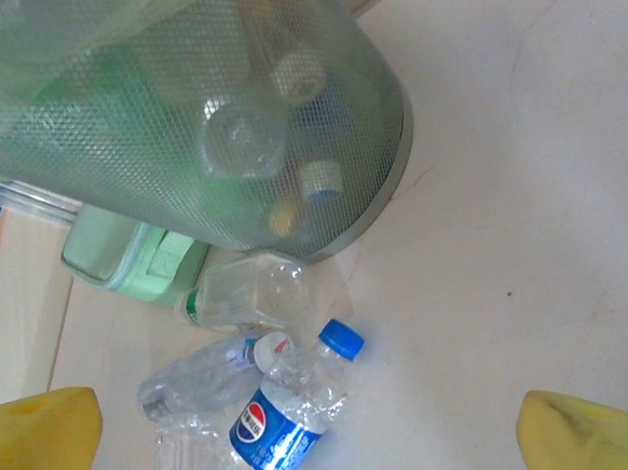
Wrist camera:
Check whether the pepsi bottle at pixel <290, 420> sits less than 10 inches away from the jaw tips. Yes
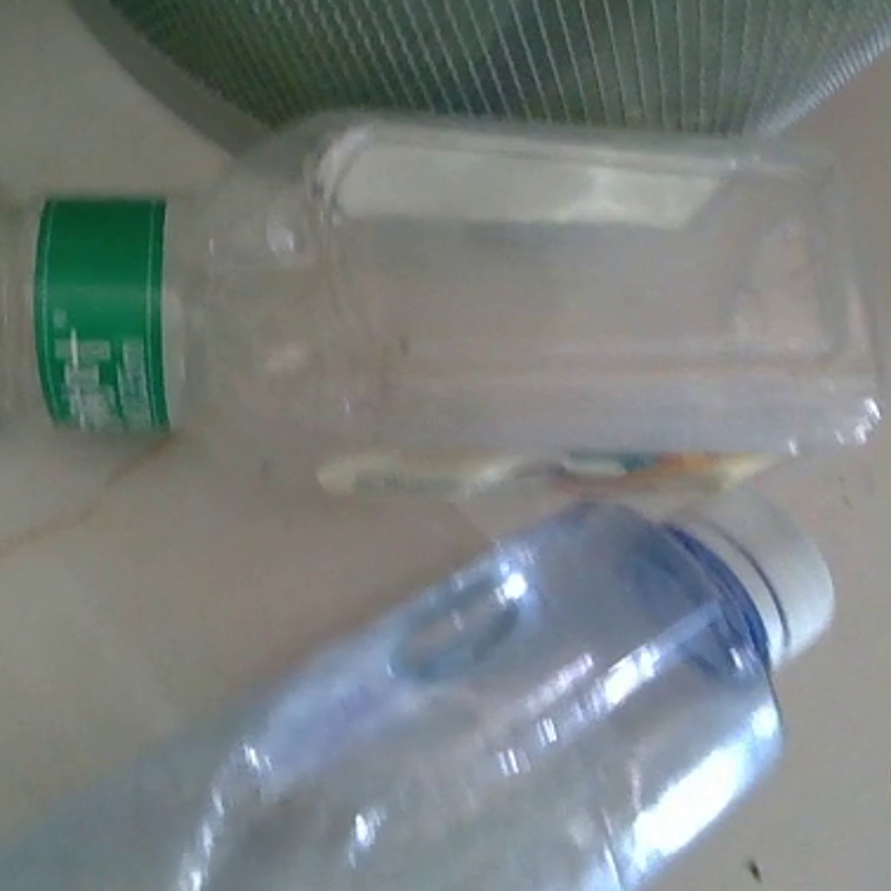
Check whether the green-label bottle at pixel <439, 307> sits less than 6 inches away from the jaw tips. Yes
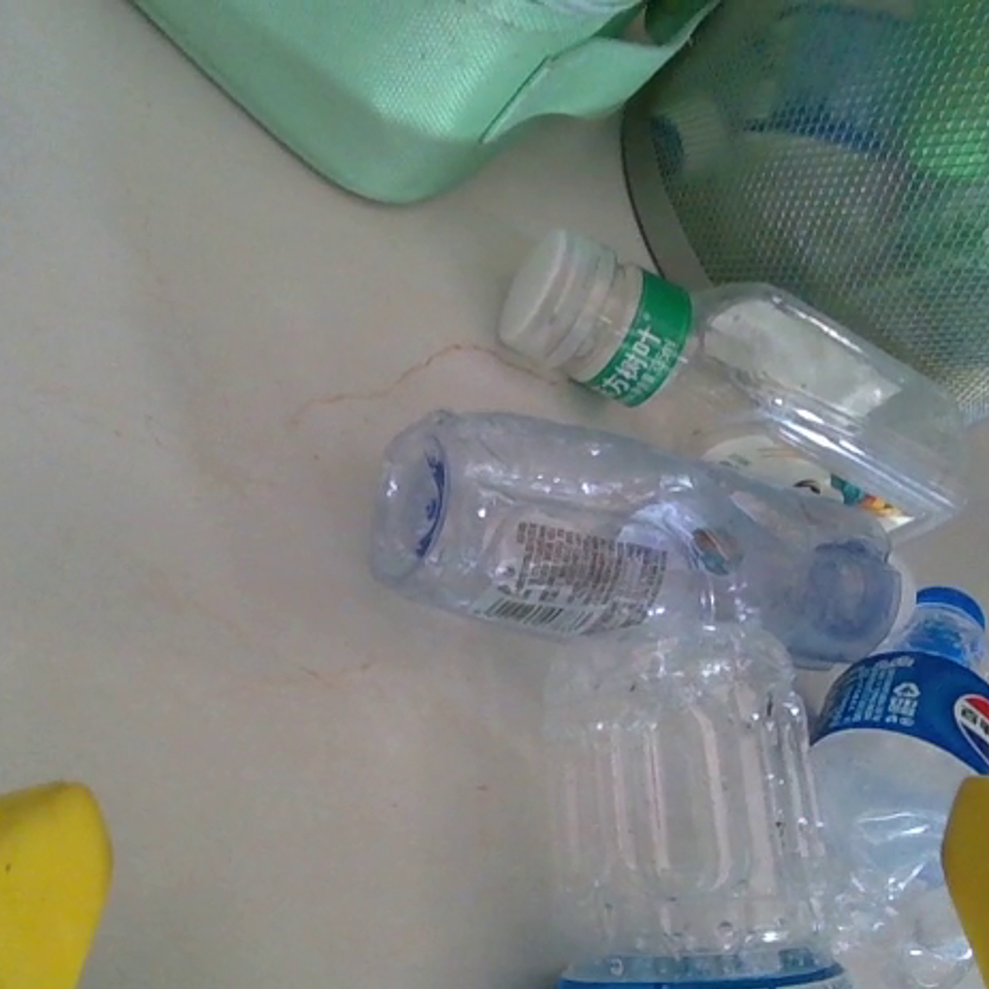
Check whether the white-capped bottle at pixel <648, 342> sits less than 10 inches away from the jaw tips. Yes
